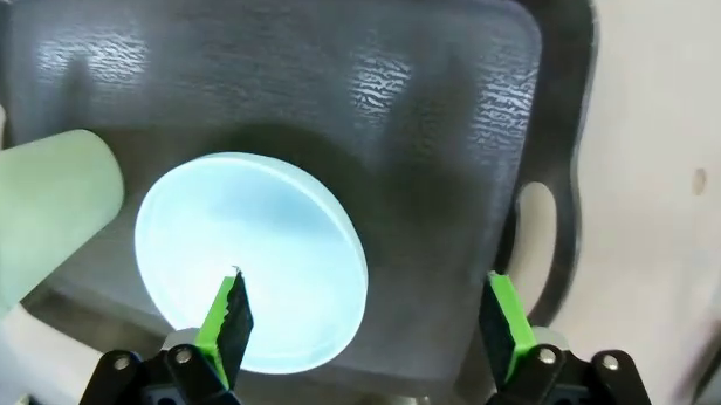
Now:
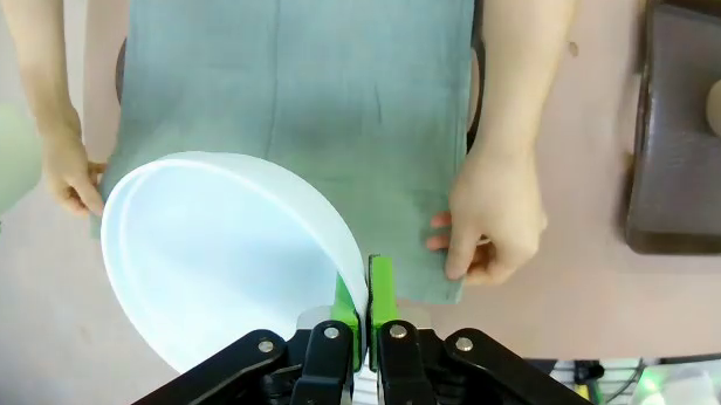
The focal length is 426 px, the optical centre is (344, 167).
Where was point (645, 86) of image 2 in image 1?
out of view
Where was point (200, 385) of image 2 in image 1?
on the gripper
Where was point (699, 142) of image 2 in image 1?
out of view
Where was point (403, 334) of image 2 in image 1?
on the gripper
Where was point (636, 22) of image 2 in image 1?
out of view
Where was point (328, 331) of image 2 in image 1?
on the gripper
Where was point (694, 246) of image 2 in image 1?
out of view
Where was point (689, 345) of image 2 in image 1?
out of view
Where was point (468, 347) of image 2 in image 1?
on the gripper
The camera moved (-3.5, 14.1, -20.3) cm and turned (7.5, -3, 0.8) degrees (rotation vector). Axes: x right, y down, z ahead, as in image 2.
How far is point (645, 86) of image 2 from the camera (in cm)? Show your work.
Same point in image 1: out of view, so can't triangulate
Estimated depth ≈ 34.0 cm
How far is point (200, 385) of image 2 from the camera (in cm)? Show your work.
Same point in image 1: it moves with the camera, so can't triangulate
Estimated depth ≈ 8.4 cm
